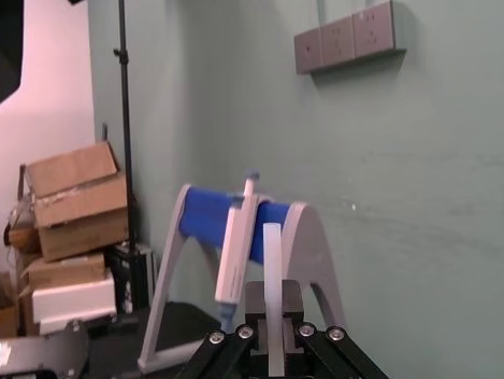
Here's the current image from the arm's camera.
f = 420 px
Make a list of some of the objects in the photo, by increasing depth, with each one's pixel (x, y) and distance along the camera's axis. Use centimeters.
- gray wall socket: [366, 34]; 76.8 cm
- white box: [48, 325]; 162.6 cm
- white box: [75, 300]; 166.3 cm
- brown cardboard box: [40, 275]; 167.4 cm
- brown cardboard box: [80, 196]; 178.0 cm

